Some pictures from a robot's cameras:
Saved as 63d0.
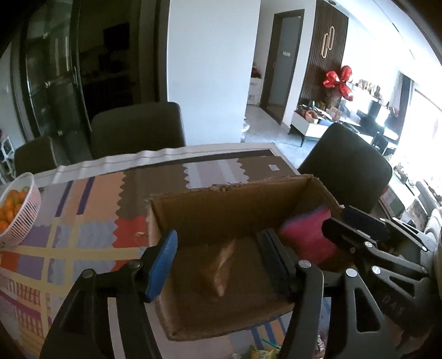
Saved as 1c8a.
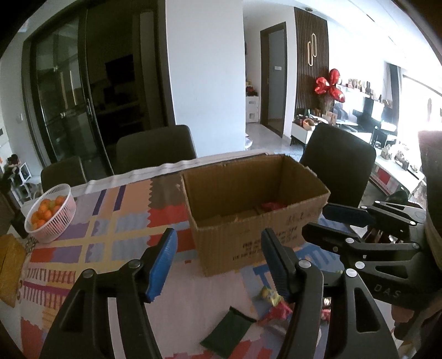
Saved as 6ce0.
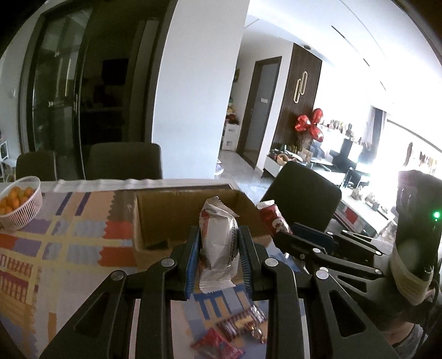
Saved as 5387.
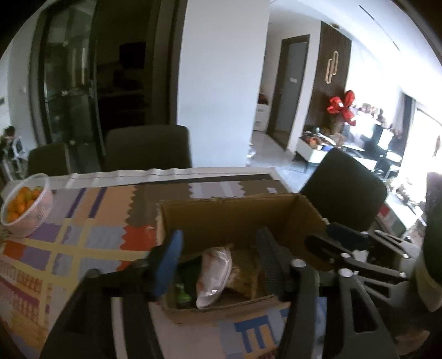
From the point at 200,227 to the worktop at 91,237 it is 28.0 cm.
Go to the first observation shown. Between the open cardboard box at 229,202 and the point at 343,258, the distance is 16.2 cm.
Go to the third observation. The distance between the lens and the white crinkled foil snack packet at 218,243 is 11.0 cm.
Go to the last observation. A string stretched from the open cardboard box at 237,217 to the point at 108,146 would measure 60.9 cm.
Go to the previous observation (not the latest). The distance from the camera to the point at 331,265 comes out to 9.8 cm.
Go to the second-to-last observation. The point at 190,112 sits 123.3 cm from the camera.
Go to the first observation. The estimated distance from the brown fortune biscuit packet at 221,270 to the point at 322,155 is 64.8 cm.
